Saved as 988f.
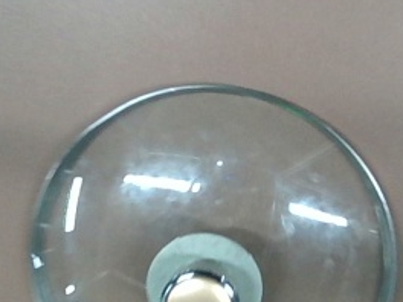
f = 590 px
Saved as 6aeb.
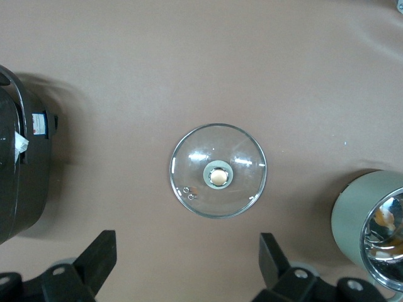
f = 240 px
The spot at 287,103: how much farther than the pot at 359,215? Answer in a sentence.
The spot at 287,103 is 89 mm farther back.
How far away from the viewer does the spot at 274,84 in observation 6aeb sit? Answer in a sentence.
The camera is 588 mm from the spot at 274,84 in observation 6aeb.
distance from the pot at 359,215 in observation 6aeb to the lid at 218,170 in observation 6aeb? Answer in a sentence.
I get 310 mm.
